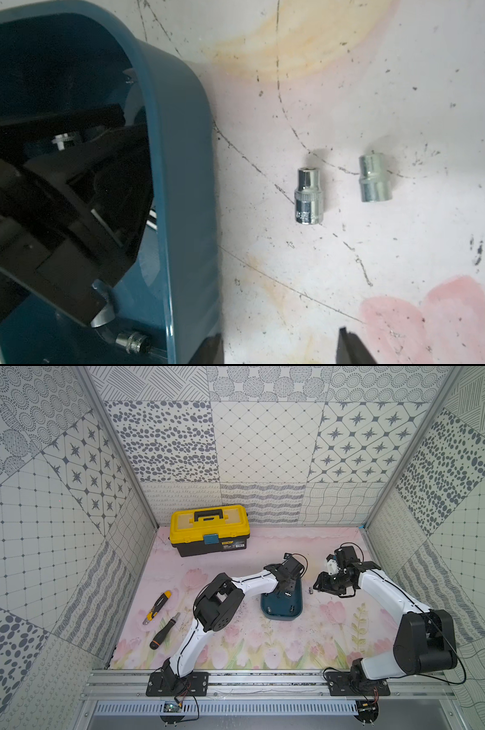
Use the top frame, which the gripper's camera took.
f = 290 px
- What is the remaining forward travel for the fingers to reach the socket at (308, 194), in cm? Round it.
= 8
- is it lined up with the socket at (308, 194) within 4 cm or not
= yes
